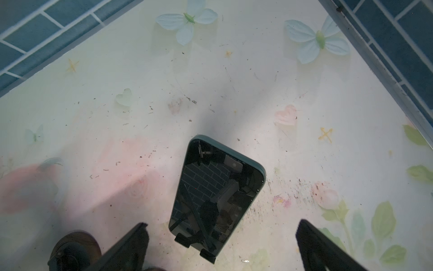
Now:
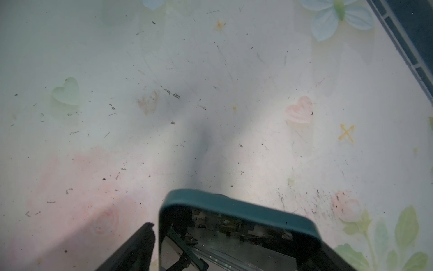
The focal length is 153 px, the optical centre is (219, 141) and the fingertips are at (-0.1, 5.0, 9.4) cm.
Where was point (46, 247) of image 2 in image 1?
[99, 200]
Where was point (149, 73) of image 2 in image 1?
[177, 86]
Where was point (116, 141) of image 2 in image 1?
[151, 131]
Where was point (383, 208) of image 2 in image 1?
[359, 201]
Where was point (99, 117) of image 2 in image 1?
[142, 115]
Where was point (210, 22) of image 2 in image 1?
[221, 52]
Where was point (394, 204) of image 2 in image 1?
[370, 198]
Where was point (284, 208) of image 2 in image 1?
[271, 191]
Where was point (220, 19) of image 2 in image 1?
[228, 49]
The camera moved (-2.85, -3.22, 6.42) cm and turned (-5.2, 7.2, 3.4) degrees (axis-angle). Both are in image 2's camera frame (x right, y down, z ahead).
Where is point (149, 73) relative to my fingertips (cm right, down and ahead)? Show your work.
Match in image 1: (177, 86)
Lens distortion: small
Corrected for the turn = (177, 86) rotated by (5.2, -7.2, -3.4) degrees = (149, 70)
Parallax in y = 70 - 73 = -3 px, too small to triangulate
Depth ~ 19.4 cm
Right of the camera ~ -9.0 cm
Down from the camera ~ -8.1 cm
Offset = (right, down, depth) - fingertips = (-9.0, -8.1, 19.4) - (-0.1, 5.0, 9.4) = (-8.9, -13.1, 10.0) cm
Between the fingers? no
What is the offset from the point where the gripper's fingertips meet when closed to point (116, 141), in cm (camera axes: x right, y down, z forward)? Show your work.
Match in image 1: (151, 131)
Lens distortion: small
Corrected for the turn = (151, 131) rotated by (5.2, -7.2, -3.4) degrees = (125, 121)
Parallax in y = 121 - 141 = -20 px
Pixels from centre = 121 - 141 = -20 px
Depth = (focal length * move down - pixels from centre * move ahead) / parallax = (153 * (-3.22) - (-20) * 6.42) / (-20) = (-492.66 - (-128.4)) / (-20) = -364.26 / (-20) = 18.2 cm
Right of the camera = (x - centre x) * depth / focal length = (116 - 219) * 18.2 / 153 = -12.3 cm
Down from the camera = (y - centre y) * depth / focal length = (141 - 141) * 18.2 / 153 = 0.0 cm
Offset = (right, down, depth) - fingertips = (-12.3, 0.0, 18.2) - (-0.1, 5.0, 9.4) = (-12.2, -5.0, 8.8) cm
Between the fingers? no
